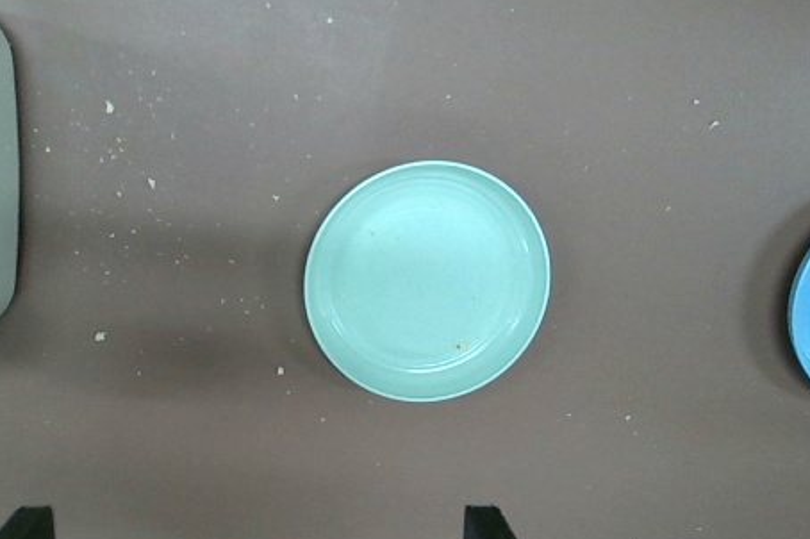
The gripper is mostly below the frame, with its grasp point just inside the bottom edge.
**From the tips of the fingers, how far is it to the mint-green plate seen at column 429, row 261 in inches? Answer in a sentence.**
I estimate 16.5 inches.

